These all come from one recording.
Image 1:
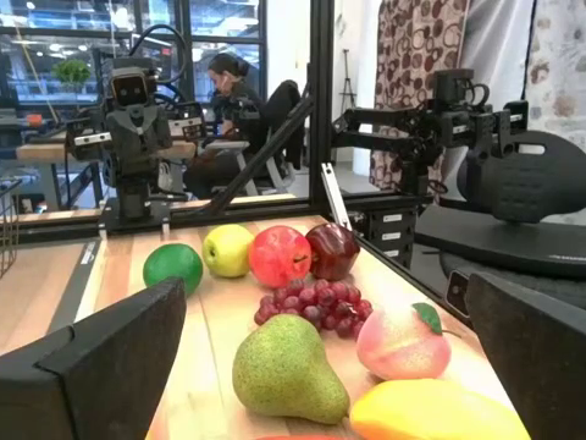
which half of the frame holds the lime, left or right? left
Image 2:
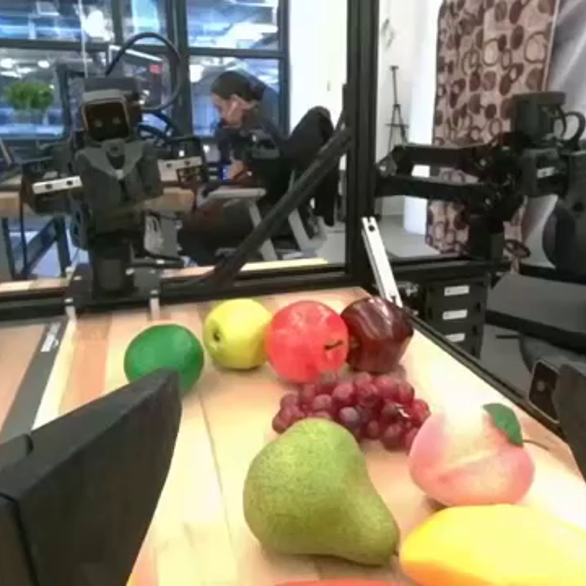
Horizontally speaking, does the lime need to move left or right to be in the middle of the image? right
